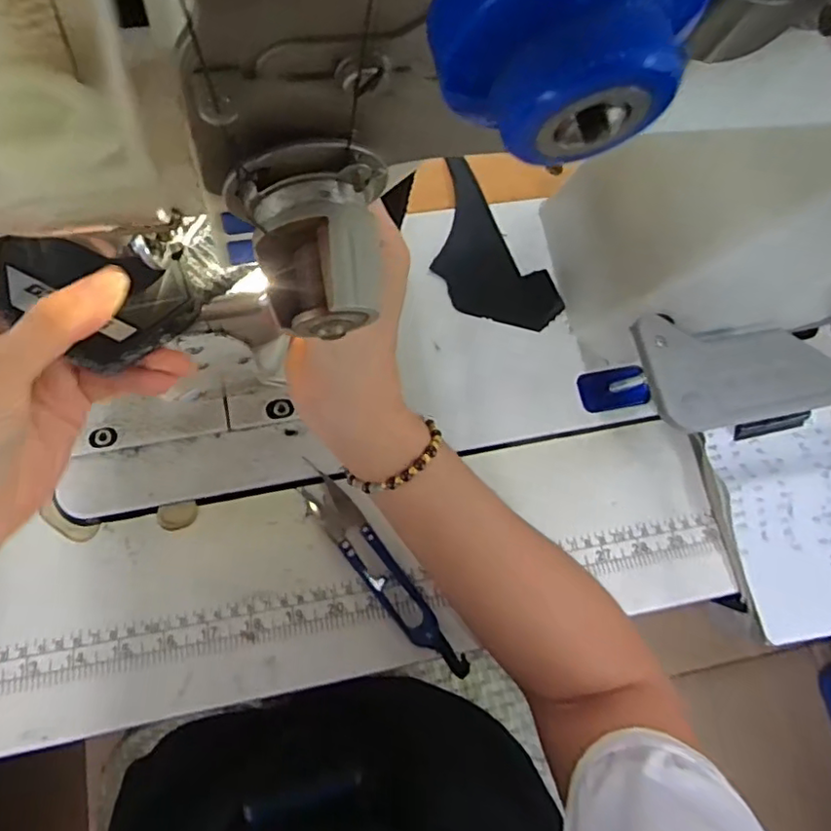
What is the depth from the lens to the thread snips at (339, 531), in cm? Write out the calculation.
Edge pixels: (306, 462), (468, 674)
Physical size across the view ≈ 16.7 cm
Apparent size = √((468 − 306)² + (674 − 462)²) = 267 px
Focal length ≈ 600 px
Distance from the camera = focal length × physical size / apparent size = 600 × 16.7 / 267 = 37.5 cm
